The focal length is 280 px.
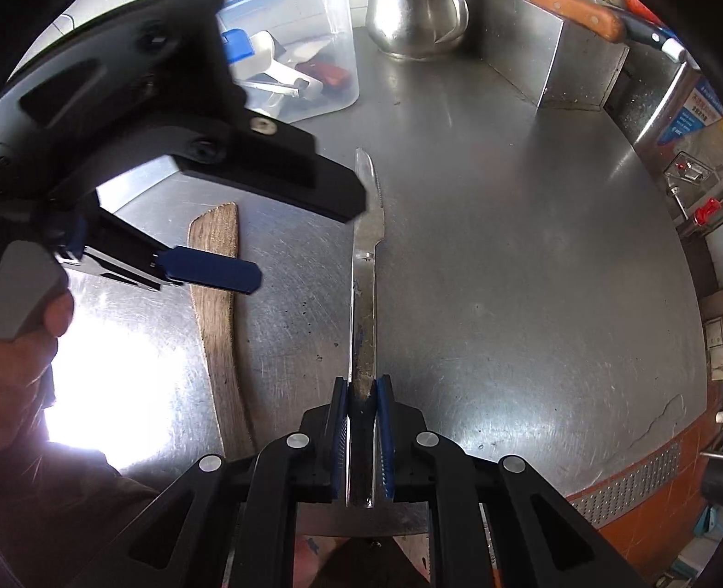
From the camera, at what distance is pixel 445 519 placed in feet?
0.143

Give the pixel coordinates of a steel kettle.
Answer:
(415,26)

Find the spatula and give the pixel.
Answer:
[217,325]

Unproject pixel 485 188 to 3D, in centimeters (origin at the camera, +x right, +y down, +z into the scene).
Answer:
(8.4, -7.3, 17.1)

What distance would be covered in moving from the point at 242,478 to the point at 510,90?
1.149ft

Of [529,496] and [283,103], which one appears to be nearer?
[529,496]

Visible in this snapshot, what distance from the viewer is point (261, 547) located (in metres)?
0.036

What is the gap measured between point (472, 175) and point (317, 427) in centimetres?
18.1

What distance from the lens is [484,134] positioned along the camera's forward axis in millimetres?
188

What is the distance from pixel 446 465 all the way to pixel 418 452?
0.010m

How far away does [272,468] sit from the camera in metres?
0.059

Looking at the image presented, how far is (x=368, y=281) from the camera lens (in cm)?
15.0

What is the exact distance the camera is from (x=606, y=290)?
0.137 m

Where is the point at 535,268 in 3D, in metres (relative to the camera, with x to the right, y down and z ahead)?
(0.106, -0.017, 0.150)

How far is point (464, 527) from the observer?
40 mm

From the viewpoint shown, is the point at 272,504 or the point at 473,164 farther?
the point at 473,164

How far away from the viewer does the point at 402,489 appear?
0.059m

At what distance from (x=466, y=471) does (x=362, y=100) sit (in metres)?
0.275

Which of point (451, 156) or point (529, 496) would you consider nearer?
point (529, 496)
